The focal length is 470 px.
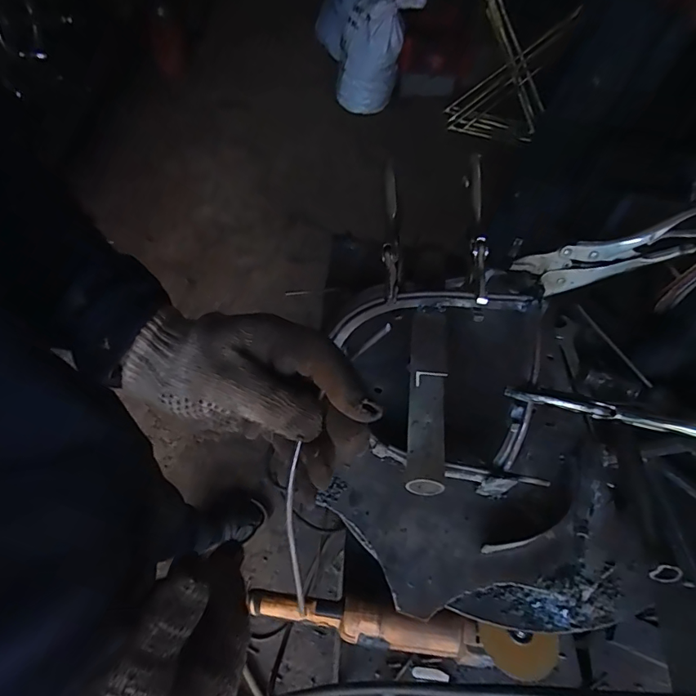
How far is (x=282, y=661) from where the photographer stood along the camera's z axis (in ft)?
3.366

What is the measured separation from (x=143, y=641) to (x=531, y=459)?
0.367 m

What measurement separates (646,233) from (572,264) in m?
0.066

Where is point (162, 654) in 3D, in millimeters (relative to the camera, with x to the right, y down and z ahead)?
(-106, 176, 265)

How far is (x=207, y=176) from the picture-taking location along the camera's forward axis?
74.88 inches

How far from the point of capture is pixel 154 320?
28.8 centimetres

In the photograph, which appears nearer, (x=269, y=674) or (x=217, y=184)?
(x=269, y=674)

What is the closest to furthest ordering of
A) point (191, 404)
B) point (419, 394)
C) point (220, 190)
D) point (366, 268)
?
1. point (191, 404)
2. point (419, 394)
3. point (366, 268)
4. point (220, 190)

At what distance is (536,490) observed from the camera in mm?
439

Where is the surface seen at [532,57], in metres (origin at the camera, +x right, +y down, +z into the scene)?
(0.829, -1.310, 2.153)

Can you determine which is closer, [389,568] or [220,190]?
[389,568]

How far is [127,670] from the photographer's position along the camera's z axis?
256mm

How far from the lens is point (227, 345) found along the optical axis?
0.892 ft

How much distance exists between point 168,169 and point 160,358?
75.73 inches

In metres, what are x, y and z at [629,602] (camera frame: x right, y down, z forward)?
(0.249, 0.226, 0.424)

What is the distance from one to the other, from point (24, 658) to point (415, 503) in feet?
0.968

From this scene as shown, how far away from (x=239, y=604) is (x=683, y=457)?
461 mm

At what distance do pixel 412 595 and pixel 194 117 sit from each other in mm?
2105

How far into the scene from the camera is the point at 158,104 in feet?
6.551

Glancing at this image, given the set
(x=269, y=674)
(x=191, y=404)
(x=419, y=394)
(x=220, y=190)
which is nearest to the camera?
(x=191, y=404)

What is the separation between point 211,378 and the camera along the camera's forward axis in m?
0.261

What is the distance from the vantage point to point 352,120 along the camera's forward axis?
254.8 cm
